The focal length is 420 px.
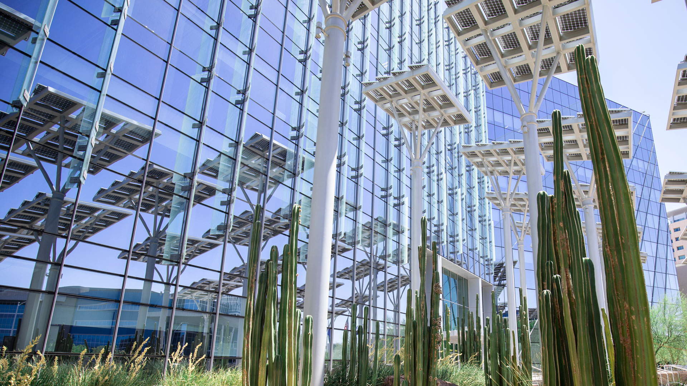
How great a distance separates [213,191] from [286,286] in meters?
7.56

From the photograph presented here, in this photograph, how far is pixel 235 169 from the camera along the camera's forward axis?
12.5 m

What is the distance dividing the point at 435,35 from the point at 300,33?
15249 millimetres

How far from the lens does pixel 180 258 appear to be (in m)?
10.7

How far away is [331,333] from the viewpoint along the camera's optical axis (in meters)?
15.4

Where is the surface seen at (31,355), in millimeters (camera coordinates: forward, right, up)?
(7809, -5822, -3026)

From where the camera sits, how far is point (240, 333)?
39.2 ft

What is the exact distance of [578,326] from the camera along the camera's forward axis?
2639 mm

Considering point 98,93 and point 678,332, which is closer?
point 98,93

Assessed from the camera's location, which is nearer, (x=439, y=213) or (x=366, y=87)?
(x=366, y=87)

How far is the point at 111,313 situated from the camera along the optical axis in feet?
30.0

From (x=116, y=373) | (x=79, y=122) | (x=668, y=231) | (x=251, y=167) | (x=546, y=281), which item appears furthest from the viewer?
(x=668, y=231)

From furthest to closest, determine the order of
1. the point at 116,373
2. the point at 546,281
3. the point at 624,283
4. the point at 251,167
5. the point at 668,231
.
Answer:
the point at 668,231, the point at 251,167, the point at 116,373, the point at 546,281, the point at 624,283

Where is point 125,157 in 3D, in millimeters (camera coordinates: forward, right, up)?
(9914, -5155, 834)

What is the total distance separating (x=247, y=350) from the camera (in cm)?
489

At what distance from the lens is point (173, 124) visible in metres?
11.2

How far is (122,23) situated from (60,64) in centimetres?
201

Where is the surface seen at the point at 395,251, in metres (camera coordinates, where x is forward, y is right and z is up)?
(20.27, 2.50, -2.83)

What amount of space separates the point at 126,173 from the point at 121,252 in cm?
184

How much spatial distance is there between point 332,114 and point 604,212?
533cm

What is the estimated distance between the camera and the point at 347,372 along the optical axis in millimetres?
8758

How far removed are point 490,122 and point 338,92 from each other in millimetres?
36240

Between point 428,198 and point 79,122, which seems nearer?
point 79,122
